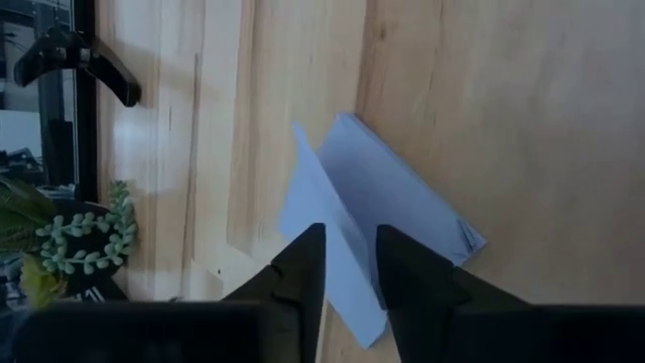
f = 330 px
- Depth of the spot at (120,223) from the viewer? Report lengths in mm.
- Roughly 315 mm
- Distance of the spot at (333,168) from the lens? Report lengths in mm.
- Roughly 144 mm
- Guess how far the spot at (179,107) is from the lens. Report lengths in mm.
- Roughly 247 mm
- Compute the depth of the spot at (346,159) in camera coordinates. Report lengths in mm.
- Roughly 139 mm
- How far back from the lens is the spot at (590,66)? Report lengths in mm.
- Roughly 94 mm
